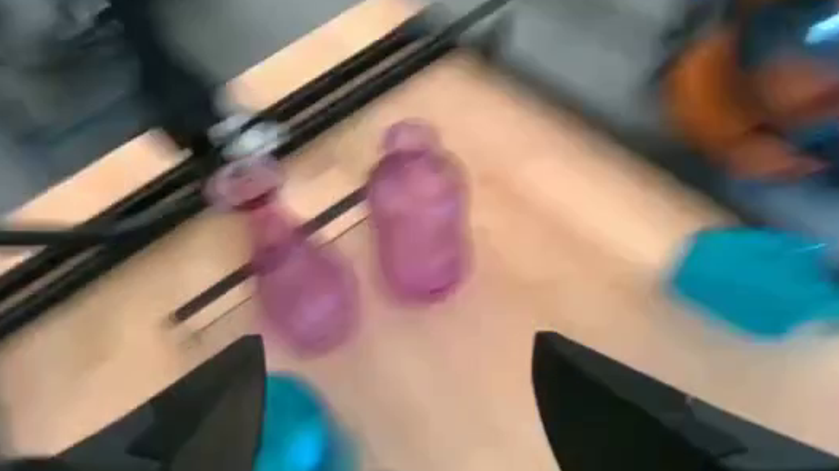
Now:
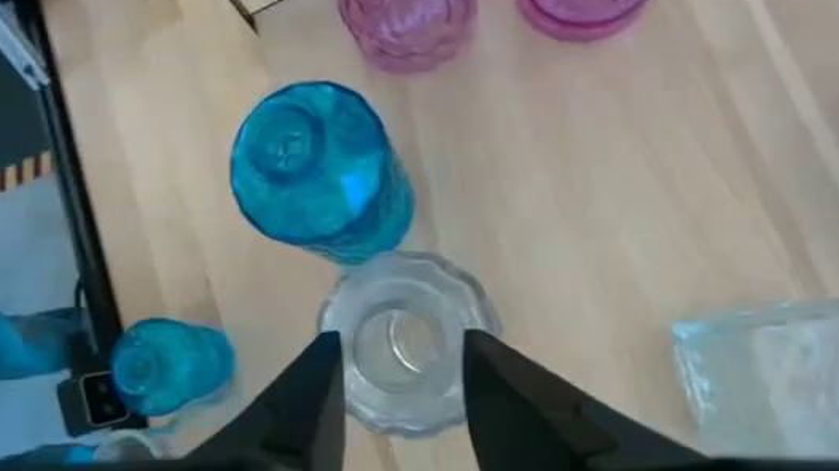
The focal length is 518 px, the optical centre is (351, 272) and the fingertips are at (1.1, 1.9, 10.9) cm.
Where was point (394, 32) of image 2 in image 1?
[307, 327]
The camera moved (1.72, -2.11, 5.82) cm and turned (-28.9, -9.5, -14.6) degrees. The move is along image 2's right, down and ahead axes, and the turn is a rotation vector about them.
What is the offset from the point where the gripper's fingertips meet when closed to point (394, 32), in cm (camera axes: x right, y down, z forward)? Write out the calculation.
In image 1: (307, 327)
Lens distortion: small
With the camera's turn undone = (307, 327) rotated by (28.9, 9.5, 14.6) degrees = (416, 54)
Parallax in x = 416 - 394 = 22 px
Pixels from centre = 416 - 351 = 65 px
Depth = (focal length · move right - pixels from centre · move ahead) / parallax = (518 · 1.72 - 65 · 5.82) / 22 = (890.96 - 378.3) / 22 = 512.66 / 22 = 23.3 cm
Right of the camera = (x - centre x) · depth / focal length = (394 - 351) · 23.3 / 518 = 1.9 cm
Down from the camera = (y - centre y) · depth / focal length = (32 - 272) · 23.3 / 518 = -10.8 cm
Offset = (right, down, depth) - fingertips = (1.9, -10.8, 23.3) - (1.1, 1.9, 10.9) = (0.8, -12.7, 12.4) cm
Would closing now pinch that exact spot? no
